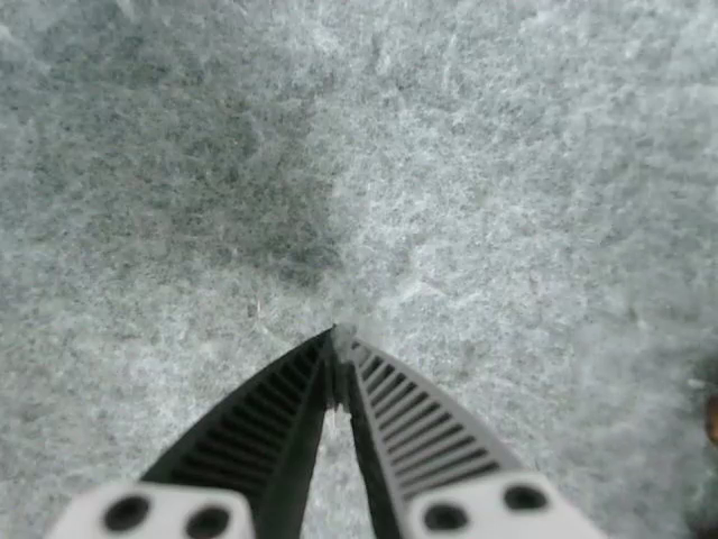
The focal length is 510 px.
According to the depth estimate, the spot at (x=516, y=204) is 14.0 centimeters from the camera.
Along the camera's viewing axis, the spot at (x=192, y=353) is 14.9 centimeters out.
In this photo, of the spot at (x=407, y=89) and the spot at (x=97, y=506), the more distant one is the spot at (x=407, y=89).
